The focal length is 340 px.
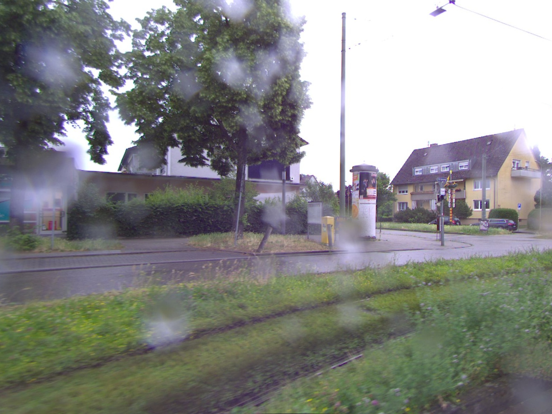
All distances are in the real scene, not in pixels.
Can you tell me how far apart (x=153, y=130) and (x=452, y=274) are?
11.9 m

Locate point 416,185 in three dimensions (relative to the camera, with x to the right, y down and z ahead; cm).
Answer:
(2413, -359, 5676)

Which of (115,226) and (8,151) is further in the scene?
(115,226)

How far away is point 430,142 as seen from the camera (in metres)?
60.0

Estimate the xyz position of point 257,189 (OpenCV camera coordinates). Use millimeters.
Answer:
(-1176, -1046, 22022)

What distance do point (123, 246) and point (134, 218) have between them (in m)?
5.29

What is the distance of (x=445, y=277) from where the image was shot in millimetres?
7291

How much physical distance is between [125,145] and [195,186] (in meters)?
8.04

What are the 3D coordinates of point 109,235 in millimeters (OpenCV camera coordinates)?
(-8128, 1325, 17213)

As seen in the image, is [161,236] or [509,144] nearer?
[161,236]

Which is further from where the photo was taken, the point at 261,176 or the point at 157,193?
the point at 261,176

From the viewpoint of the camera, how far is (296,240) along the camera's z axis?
1535cm

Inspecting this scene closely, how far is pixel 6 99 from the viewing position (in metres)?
12.1

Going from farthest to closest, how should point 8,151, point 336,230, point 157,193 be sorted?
1. point 157,193
2. point 336,230
3. point 8,151

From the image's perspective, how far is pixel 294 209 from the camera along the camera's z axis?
21740 mm

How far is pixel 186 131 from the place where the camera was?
1332 cm

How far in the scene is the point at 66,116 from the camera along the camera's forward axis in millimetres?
14523

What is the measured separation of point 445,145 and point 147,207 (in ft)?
173

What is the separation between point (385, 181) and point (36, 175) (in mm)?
50018

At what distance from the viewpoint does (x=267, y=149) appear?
60.8 feet

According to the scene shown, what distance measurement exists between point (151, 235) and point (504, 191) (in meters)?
46.6

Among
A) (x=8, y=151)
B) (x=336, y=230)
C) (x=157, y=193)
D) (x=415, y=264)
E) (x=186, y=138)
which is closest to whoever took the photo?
(x=415, y=264)

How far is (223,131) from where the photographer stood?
15.4m
